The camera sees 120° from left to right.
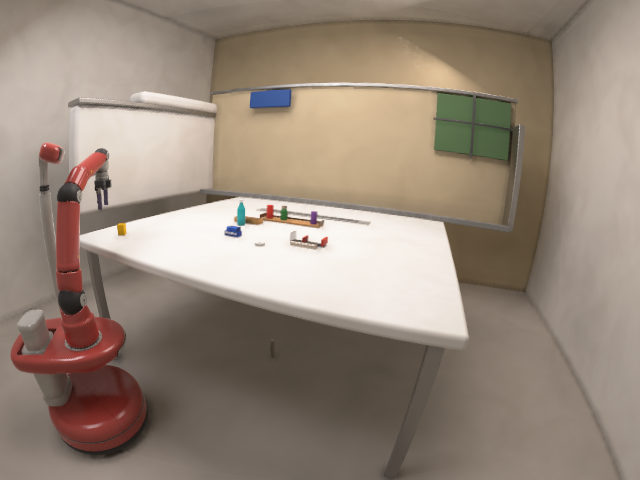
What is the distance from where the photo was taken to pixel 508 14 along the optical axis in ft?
5.988

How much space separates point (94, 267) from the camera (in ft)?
4.094

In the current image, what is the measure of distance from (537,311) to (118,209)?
4.046m

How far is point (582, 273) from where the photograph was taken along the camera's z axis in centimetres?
158.9

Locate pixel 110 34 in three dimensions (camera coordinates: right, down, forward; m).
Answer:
(-1.891, -1.855, 1.864)

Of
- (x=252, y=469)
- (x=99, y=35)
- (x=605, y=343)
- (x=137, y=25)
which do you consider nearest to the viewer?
(x=252, y=469)

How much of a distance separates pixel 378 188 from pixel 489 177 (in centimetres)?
88.0

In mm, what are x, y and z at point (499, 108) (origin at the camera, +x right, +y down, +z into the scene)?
(1325, -971, 1850)

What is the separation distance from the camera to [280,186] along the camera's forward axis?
2.635 meters

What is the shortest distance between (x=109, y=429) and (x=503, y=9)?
3.741 metres

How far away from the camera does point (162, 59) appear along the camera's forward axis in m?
2.542

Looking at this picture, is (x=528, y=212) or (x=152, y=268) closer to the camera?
(x=152, y=268)

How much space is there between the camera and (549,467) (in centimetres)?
80.7

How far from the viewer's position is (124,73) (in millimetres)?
2170

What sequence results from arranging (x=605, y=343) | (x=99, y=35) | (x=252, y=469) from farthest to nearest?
(x=99, y=35)
(x=605, y=343)
(x=252, y=469)

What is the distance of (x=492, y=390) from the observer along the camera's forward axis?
4.520ft

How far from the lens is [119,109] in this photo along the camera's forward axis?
1.694 meters

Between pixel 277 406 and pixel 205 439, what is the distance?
0.384 meters

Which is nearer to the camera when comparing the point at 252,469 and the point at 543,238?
the point at 252,469

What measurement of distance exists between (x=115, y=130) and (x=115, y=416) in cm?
178.7

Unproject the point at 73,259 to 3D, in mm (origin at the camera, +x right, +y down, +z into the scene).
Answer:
(-861, 68, 827)

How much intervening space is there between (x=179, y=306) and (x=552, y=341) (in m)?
2.877

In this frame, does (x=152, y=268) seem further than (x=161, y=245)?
No
